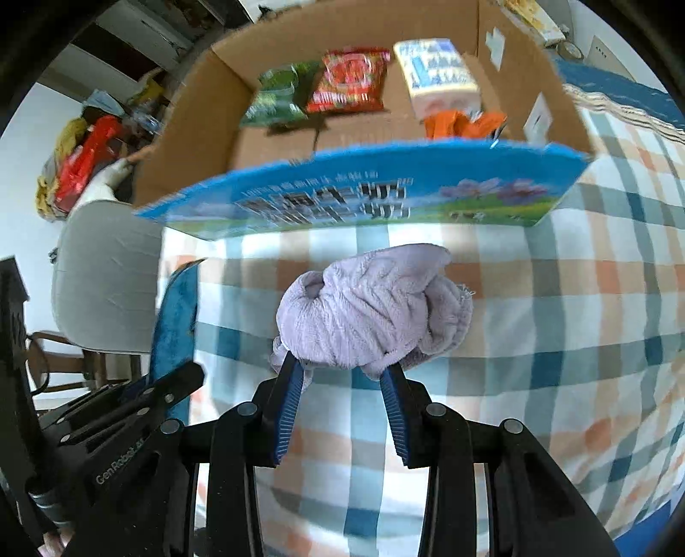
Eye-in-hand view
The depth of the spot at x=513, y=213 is 5.7 inches.
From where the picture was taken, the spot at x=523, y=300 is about 6.2 inches away.
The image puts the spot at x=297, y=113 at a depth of 8.8 inches.
